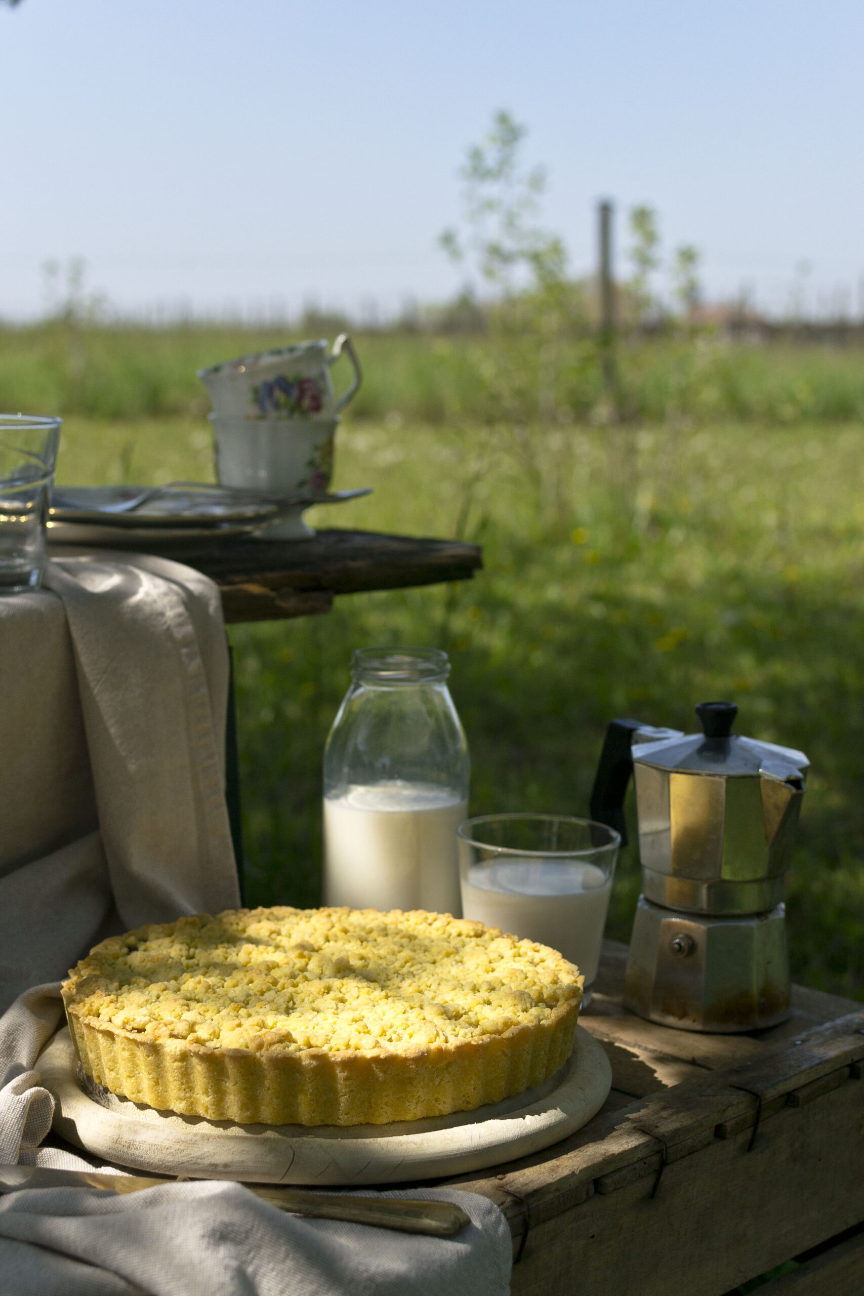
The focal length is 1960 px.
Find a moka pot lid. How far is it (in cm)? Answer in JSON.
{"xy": [723, 751], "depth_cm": 107.2}
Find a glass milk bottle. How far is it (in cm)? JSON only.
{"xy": [394, 785], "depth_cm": 117.0}
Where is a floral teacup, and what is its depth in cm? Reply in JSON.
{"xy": [281, 382], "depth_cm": 128.7}
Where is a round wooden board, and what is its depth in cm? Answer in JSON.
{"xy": [328, 1143], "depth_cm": 90.0}
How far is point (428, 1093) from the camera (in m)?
0.910
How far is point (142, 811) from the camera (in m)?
1.081
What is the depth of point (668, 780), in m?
1.064
